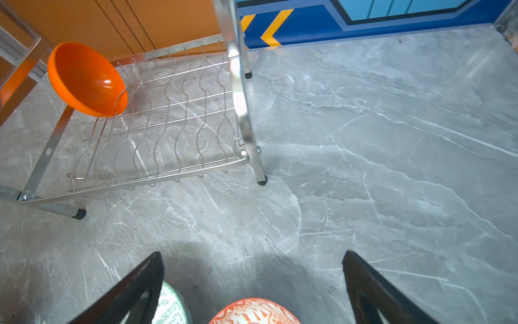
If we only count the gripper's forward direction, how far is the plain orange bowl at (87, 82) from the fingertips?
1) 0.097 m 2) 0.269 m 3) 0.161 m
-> 2) 0.269 m
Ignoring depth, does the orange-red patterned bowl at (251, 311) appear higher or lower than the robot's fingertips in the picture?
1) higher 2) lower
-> 2) lower
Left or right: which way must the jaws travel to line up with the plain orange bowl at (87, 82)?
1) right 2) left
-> 2) left
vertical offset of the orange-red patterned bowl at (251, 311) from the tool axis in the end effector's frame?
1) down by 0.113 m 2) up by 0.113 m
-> 1) down by 0.113 m
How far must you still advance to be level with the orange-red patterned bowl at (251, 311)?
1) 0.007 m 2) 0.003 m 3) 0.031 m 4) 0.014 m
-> 3) 0.031 m
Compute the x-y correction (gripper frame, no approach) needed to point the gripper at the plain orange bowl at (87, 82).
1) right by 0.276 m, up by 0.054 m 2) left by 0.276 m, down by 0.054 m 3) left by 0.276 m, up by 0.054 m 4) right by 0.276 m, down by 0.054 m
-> 3) left by 0.276 m, up by 0.054 m
